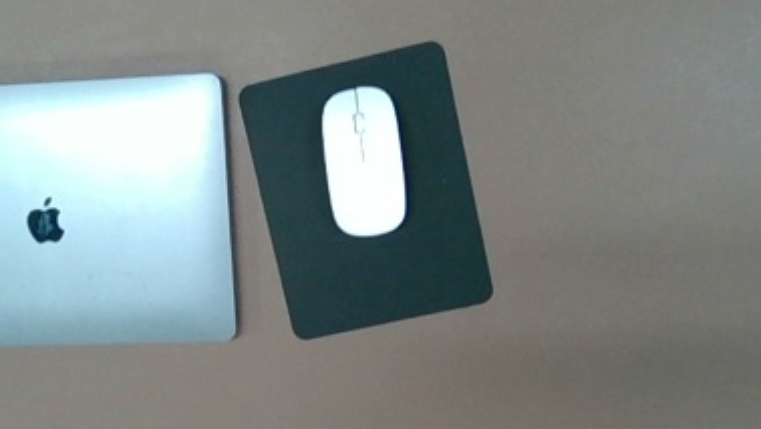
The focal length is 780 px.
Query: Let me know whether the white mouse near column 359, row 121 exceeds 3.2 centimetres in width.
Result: yes
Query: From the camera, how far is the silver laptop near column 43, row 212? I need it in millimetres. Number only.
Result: 627
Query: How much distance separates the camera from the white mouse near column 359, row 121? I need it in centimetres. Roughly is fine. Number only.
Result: 59
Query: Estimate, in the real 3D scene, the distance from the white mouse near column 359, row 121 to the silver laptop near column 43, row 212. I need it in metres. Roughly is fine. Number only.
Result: 0.26
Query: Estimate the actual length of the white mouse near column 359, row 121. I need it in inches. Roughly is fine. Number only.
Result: 4
